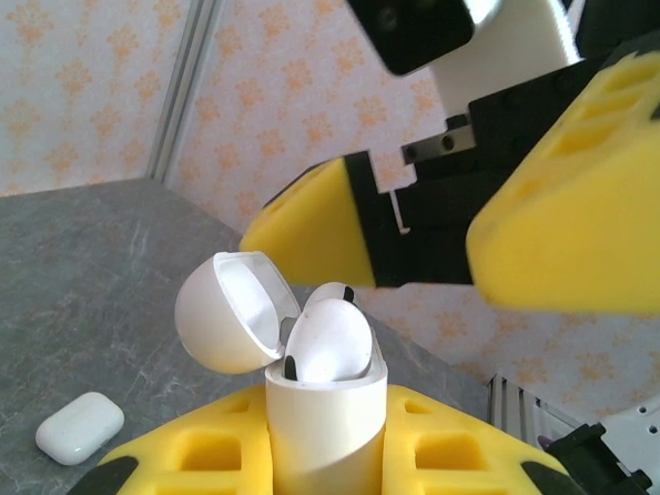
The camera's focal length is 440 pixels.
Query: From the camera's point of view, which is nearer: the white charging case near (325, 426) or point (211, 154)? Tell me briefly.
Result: The white charging case near (325, 426), I think.
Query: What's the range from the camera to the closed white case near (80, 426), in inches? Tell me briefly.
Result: 13.1 inches, roughly.
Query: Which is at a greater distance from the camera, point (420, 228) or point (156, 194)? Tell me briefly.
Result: Point (156, 194) is further away.
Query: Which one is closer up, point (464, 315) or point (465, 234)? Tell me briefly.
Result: Point (465, 234) is the nearer one.
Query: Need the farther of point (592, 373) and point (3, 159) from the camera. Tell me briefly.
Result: Point (592, 373) is further away.
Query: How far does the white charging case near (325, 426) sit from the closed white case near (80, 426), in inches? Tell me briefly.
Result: I'd say 13.7 inches.
